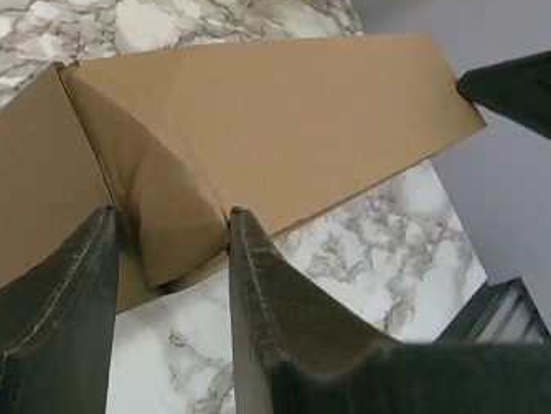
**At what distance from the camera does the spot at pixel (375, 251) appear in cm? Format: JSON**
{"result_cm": 60.6}

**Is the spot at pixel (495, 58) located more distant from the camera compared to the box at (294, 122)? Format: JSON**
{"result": true}

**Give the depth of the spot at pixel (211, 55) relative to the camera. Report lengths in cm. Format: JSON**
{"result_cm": 18.2}

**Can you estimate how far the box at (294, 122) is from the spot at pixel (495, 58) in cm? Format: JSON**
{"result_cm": 63.5}

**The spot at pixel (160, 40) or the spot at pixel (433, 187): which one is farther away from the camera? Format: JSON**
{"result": "spot at pixel (433, 187)"}

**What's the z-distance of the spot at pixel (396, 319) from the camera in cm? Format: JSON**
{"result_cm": 59.2}

